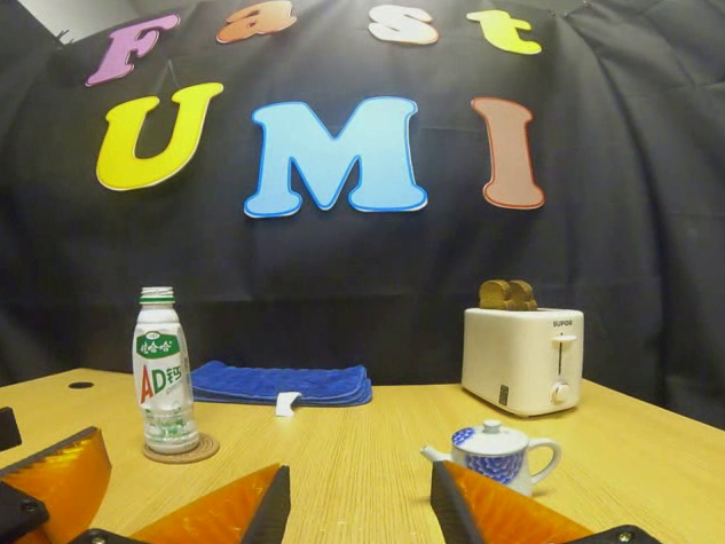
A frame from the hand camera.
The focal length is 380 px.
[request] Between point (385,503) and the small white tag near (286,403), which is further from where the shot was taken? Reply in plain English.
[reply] Of the small white tag near (286,403) and point (385,503), the one sitting further away is the small white tag near (286,403).
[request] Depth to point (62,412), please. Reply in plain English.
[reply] Point (62,412) sits 36.7 centimetres from the camera.
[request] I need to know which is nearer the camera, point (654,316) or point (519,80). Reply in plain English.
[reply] Measured from the camera, the closer of point (654,316) and point (519,80) is point (654,316).
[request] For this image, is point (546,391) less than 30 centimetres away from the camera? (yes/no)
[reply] No.
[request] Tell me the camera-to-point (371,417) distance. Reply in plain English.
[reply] Point (371,417) is at a depth of 46.2 centimetres.
